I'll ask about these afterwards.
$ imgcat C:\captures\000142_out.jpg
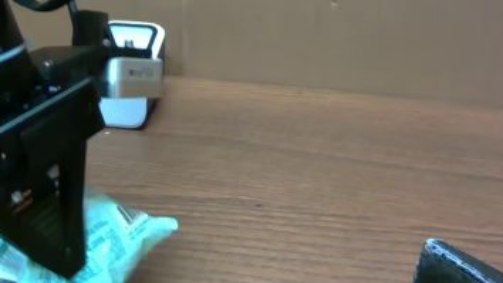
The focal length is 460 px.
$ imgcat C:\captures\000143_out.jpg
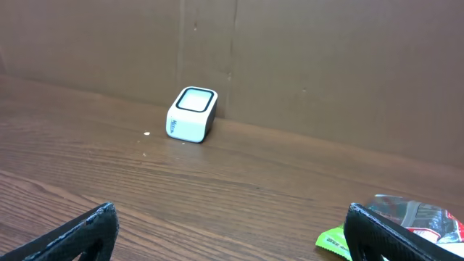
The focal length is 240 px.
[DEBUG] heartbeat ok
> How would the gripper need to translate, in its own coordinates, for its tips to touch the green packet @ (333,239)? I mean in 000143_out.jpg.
12.9 cm to the right, 17.4 cm down, 13.7 cm forward
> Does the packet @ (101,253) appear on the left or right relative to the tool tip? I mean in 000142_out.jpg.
Left
